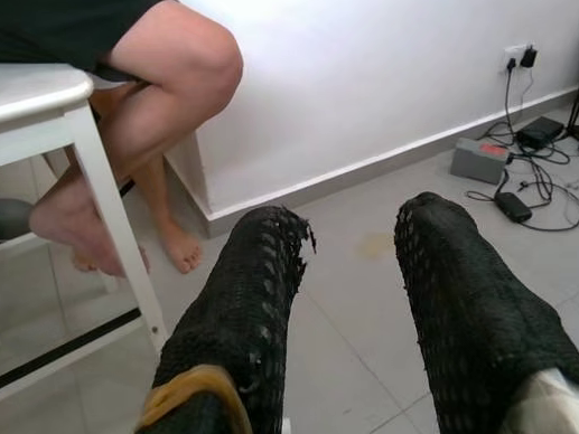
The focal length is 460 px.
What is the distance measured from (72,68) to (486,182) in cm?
124.8

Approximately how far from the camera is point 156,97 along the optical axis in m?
0.61

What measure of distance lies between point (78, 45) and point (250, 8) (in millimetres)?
521

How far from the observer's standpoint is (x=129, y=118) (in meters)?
0.63

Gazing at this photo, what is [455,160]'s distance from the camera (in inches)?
56.46

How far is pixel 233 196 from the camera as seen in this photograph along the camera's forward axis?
1248mm

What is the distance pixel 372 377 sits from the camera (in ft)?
3.07

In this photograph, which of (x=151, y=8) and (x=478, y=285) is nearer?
(x=478, y=285)

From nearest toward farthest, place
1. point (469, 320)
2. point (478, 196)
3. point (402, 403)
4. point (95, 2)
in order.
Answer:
point (469, 320), point (95, 2), point (402, 403), point (478, 196)

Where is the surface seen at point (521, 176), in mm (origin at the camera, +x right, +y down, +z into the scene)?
(755, -135, 1453)

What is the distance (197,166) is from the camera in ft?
3.87

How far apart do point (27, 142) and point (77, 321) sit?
0.67 metres

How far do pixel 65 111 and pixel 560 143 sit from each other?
5.410 feet

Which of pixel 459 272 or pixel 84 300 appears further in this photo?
pixel 84 300

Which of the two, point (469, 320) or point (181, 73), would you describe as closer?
point (469, 320)

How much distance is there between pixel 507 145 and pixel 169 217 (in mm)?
1180

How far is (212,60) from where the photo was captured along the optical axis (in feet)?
1.91

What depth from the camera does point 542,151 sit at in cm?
156.0

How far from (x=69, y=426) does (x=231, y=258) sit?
0.98 metres

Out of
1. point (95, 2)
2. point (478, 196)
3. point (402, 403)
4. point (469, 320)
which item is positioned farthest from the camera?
point (478, 196)

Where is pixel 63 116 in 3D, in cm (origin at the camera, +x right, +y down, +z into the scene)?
(-25.6, -11.4, 52.0)

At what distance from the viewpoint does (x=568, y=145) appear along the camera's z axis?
5.214 ft

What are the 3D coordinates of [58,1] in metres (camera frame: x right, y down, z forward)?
(-0.267, -0.250, 0.527)
